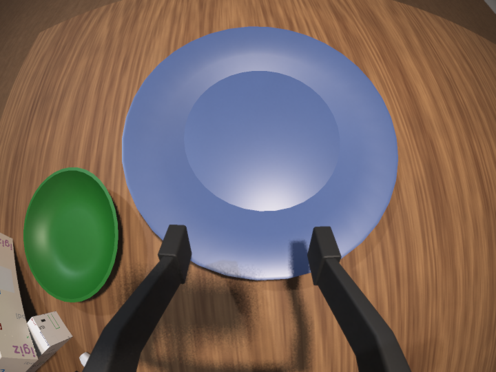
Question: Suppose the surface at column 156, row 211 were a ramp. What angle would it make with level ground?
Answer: 21°

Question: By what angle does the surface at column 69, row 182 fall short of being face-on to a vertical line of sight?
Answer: 44°

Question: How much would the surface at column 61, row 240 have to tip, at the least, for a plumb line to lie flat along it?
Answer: 90°

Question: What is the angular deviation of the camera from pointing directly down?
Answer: 15°

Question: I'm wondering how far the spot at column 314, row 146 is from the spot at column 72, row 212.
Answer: 23 centimetres

